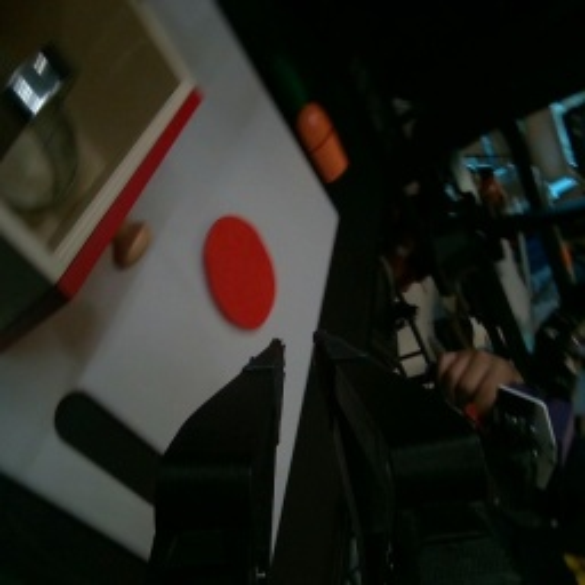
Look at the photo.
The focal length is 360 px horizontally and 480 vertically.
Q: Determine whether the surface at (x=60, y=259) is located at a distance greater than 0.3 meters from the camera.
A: nope
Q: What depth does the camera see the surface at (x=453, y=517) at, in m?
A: 0.071 meters or so.
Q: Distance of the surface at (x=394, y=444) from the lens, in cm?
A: 7.5 centimeters.
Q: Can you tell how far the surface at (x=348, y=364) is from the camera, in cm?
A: The depth is 11.3 centimeters.
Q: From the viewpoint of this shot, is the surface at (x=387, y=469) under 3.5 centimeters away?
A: nope
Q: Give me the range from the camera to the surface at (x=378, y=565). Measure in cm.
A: Roughly 9.8 centimeters.
